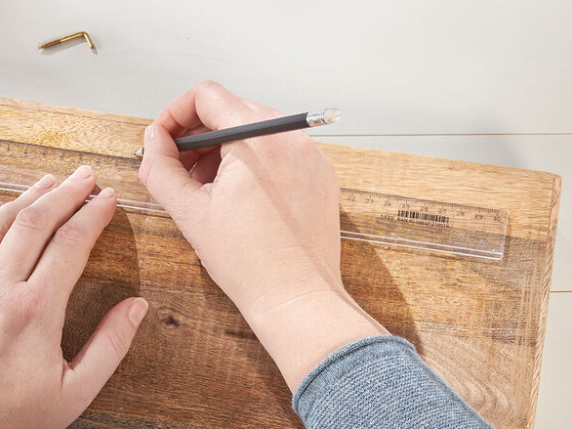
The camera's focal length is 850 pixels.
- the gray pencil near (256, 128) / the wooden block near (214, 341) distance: 0.12 m
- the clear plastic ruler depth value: 0.46 m
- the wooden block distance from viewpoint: 0.45 m
